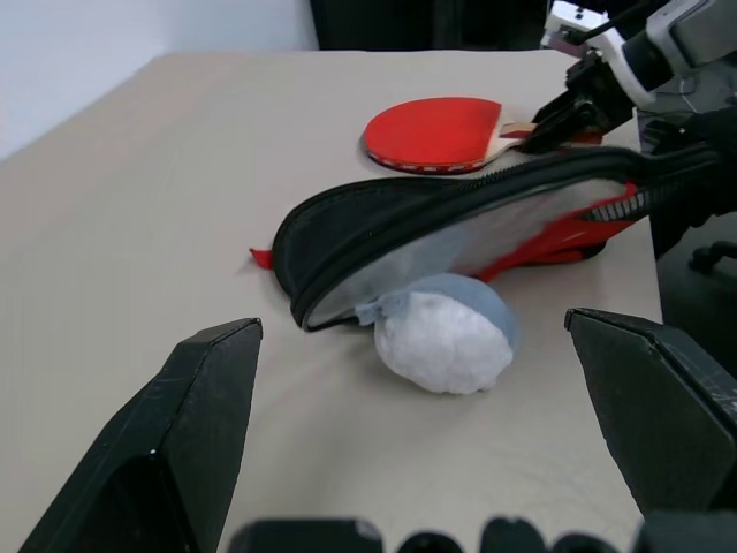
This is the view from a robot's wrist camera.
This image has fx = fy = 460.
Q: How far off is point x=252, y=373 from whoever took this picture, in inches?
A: ~3.9 inches
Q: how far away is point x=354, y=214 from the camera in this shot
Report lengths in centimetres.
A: ~38.3 centimetres
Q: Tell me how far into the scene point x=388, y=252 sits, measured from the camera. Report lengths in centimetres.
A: ~17.4 centimetres
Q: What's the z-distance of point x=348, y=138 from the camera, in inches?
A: ~19.2 inches
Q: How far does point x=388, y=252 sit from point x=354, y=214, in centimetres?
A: ~21.5 centimetres
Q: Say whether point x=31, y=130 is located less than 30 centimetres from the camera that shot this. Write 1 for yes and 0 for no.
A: 0
